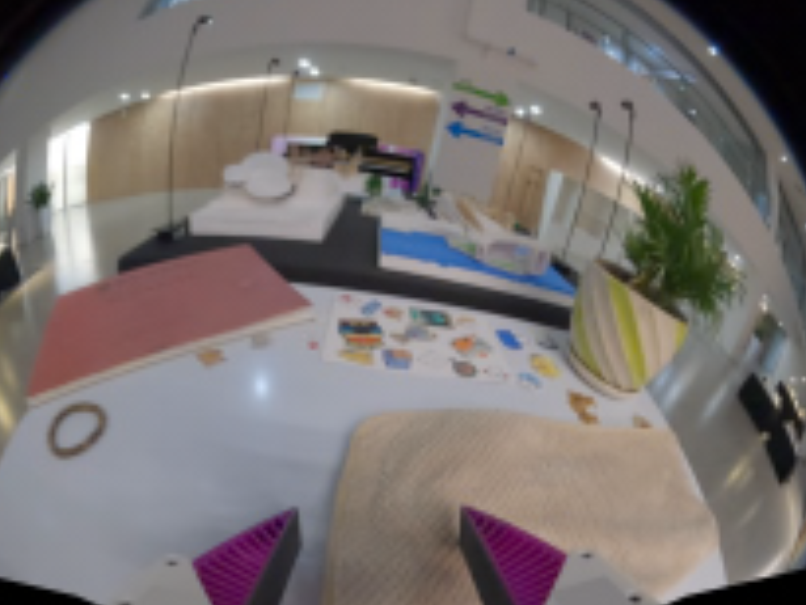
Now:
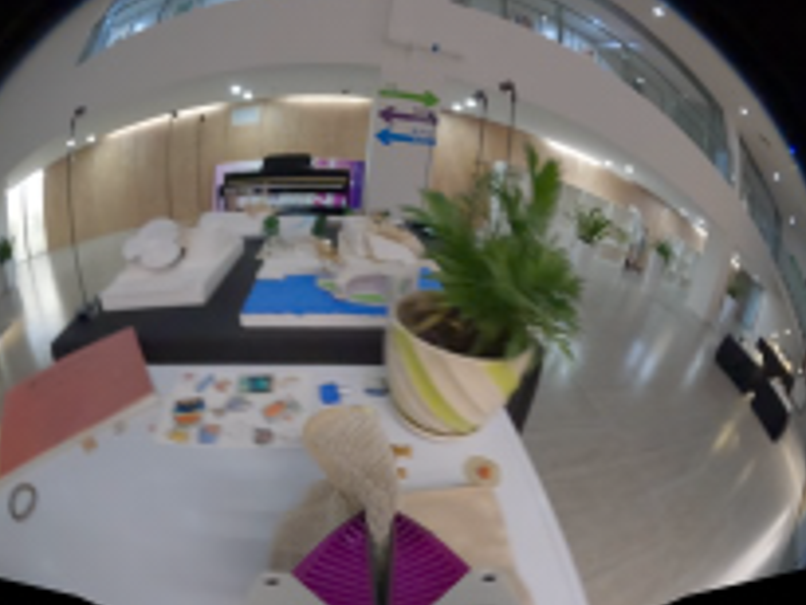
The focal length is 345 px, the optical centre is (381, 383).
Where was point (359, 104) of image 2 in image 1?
[425, 95]
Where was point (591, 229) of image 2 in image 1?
[638, 250]
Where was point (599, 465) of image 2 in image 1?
hidden
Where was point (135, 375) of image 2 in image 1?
[275, 287]
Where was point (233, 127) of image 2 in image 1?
[296, 101]
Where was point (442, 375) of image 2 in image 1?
[647, 327]
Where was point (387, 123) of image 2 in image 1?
[459, 117]
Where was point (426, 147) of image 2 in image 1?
[494, 145]
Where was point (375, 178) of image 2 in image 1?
[440, 168]
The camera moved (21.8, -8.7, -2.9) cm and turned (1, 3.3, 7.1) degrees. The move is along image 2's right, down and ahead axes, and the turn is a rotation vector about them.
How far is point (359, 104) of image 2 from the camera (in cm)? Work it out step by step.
In image 1: (425, 95)
Lens distortion: too large to triangulate
Depth ≈ 388.6 cm
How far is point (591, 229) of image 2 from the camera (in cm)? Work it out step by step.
In image 1: (638, 250)
Lens distortion: too large to triangulate
Depth ≈ 379.9 cm
